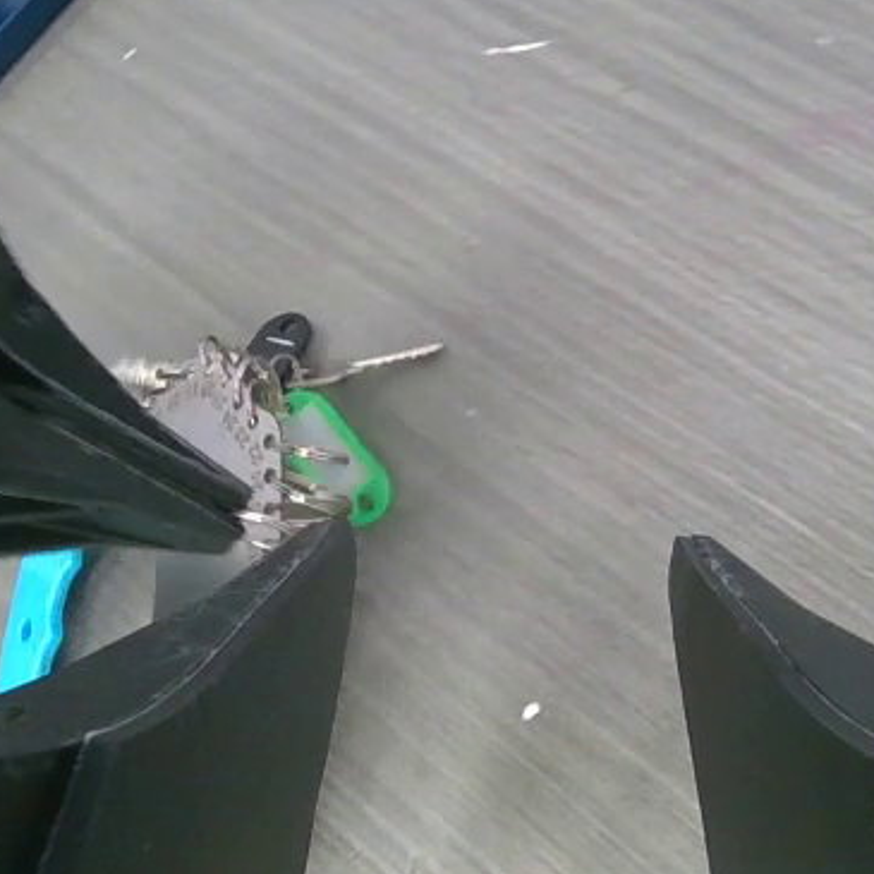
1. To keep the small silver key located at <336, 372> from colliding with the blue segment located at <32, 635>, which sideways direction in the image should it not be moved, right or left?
left
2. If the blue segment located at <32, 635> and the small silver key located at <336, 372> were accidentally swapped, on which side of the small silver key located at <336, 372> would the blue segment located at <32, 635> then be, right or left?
right
